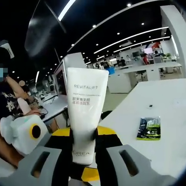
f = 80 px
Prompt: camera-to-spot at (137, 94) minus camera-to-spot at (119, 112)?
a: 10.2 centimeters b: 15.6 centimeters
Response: b

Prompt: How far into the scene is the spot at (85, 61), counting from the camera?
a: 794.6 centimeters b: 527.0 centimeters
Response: b

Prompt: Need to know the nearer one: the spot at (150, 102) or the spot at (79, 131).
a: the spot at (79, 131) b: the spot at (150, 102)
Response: a

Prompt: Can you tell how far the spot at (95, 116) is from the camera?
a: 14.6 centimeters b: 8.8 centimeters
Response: b

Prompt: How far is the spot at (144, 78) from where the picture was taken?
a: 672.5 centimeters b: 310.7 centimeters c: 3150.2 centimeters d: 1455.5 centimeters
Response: b

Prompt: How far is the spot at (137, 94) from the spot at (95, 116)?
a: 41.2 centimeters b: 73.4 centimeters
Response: b

